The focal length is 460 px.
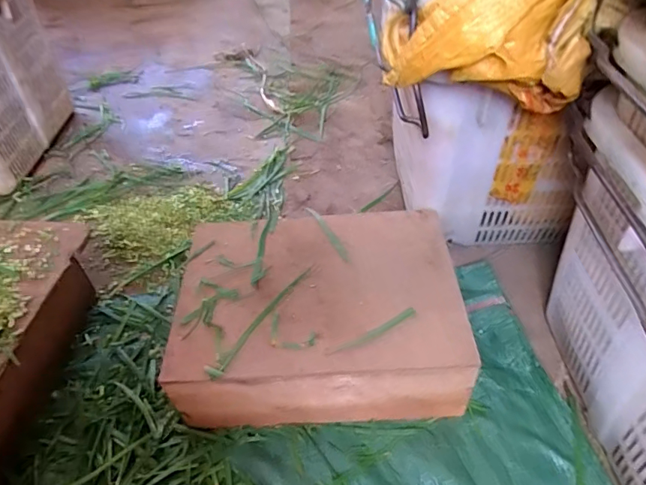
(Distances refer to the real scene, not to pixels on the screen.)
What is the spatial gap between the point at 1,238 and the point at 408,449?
667mm

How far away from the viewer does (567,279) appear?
60.8cm

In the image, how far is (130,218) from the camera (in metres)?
0.913

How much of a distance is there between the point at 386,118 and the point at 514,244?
44.4 cm

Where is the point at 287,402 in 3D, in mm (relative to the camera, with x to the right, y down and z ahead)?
(-44, 199, 575)

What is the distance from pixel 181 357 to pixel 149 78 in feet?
3.998

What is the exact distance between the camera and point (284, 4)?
1.687 m

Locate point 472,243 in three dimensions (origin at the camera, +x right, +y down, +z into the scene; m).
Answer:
(0.263, 0.002, 0.815)

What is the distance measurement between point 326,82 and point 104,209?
67.0 cm

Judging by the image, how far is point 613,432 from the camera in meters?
0.524

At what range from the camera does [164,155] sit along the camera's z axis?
1.079 m

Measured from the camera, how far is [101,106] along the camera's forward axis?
1255 millimetres

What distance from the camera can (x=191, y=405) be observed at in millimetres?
575

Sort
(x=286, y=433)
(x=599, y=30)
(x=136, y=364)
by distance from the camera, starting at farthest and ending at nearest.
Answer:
(x=136, y=364) → (x=286, y=433) → (x=599, y=30)

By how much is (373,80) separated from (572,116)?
708 mm

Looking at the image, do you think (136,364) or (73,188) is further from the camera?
(73,188)

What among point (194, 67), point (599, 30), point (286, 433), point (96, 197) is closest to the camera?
point (599, 30)

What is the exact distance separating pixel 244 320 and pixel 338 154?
564 millimetres

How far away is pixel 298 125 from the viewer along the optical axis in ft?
3.696

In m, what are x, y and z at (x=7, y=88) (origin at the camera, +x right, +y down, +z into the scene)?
(-0.683, -0.332, 1.000)

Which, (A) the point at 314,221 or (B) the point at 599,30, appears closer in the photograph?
(B) the point at 599,30

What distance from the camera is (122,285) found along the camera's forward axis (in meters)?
0.813

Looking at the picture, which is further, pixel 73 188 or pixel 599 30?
pixel 73 188
